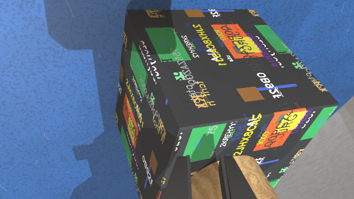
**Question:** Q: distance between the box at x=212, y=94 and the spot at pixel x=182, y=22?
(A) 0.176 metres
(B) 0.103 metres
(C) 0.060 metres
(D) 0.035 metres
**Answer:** (C)

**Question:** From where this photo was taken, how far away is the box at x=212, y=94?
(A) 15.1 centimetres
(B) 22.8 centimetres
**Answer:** (A)

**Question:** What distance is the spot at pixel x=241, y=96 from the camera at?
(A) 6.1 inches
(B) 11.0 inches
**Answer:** (A)

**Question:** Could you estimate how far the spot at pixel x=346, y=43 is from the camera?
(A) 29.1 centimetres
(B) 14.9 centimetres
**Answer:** (A)

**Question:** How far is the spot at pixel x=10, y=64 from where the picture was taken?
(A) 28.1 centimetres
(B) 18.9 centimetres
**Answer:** (B)

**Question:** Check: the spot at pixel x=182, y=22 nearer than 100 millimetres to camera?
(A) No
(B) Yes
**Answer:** (A)

